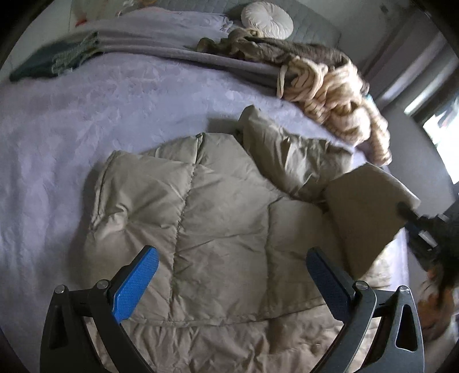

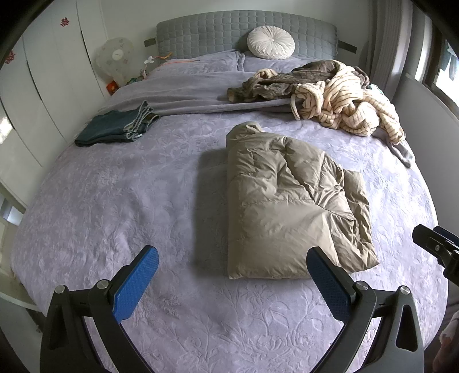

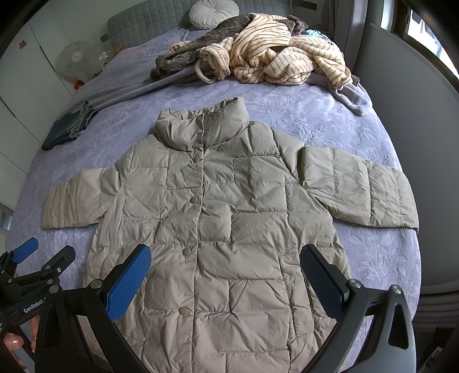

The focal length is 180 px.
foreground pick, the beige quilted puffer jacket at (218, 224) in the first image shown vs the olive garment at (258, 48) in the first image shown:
The beige quilted puffer jacket.
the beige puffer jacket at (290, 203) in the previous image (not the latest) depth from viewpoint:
11 inches.
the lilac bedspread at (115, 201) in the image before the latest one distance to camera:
16 inches.
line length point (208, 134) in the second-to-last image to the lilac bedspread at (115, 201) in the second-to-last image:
14 inches.
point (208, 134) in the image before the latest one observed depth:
22 inches.
